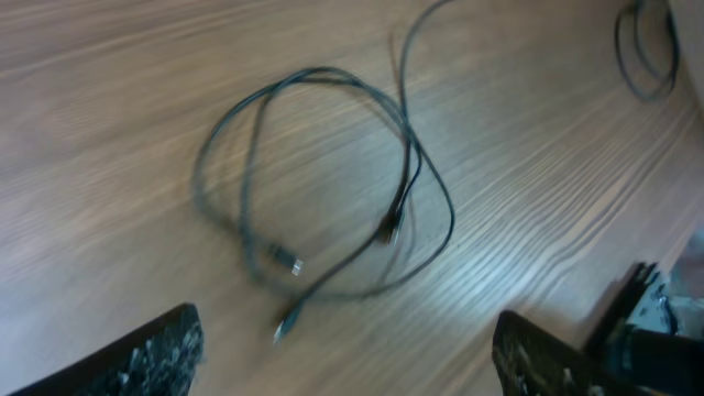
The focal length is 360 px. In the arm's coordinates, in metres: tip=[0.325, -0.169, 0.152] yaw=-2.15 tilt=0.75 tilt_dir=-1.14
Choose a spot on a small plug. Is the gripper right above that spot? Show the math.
Small plug: at (289, 317)
Where the gripper would land: (242, 283)
Error right in the picture: about 0.034 m
Error up in the picture: about -0.024 m
Picture right, in the arm's axes = (cos(yaw), sin(yaw)) = (cos(-2.15), sin(-2.15)) = (-0.547, -0.837)
Picture up, in the arm's axes = (-sin(yaw), cos(yaw)) = (0.837, -0.547)
Move = error right * picture right + error up * picture up = 0.034 * (-0.547, -0.837) + (-0.024) * (0.837, -0.547) = (-0.039, -0.015) m
Target = tip + move = (0.325, -0.169) + (-0.039, -0.015) = (0.286, -0.184) m
Length of the move = sqrt((-0.039)^2 + (-0.015)^2) = 0.042 m
Lined up (within 0.02 m)? 0.042 >= 0.02, so no
